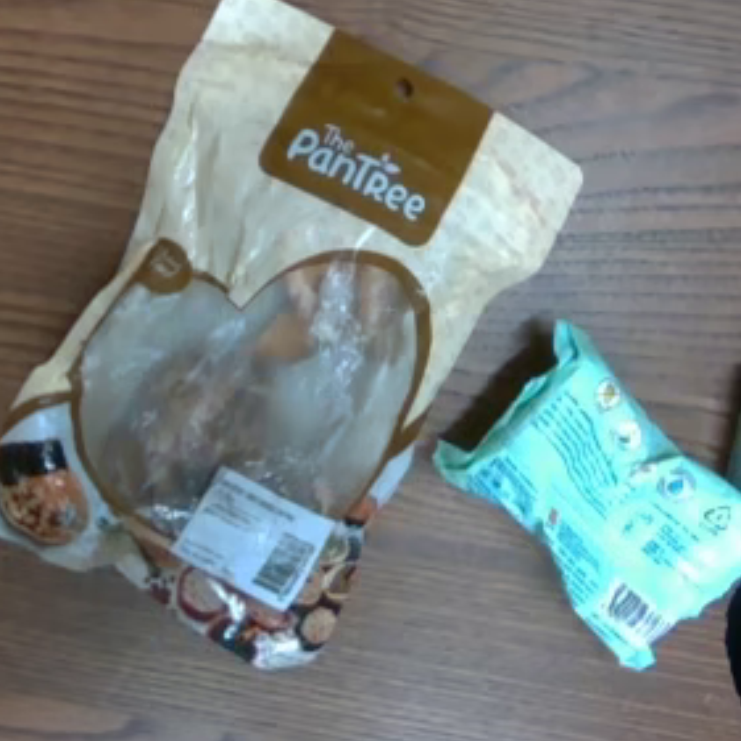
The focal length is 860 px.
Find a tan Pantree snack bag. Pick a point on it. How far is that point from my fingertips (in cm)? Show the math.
Where the fingertips would meet: pixel (313, 587), depth ≈ 9.5 cm
Tan Pantree snack bag: pixel (357, 201), depth ≈ 30.5 cm
Ahead = object depth - fingertip depth = 30.5 - 9.5 = 21.0 cm
Right of the fingertips ≈ 1.3 cm
Down from the fingertips ≈ -6.3 cm
Straight-line distance = √(ahead² + right² + down²) = √(21.0² + 1.3² + (-6.3)²) = 22.0 cm
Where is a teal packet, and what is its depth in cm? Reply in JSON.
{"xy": [650, 531], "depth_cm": 31.0}
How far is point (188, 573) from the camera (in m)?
0.311
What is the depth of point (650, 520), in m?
0.310
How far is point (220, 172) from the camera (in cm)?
31.6
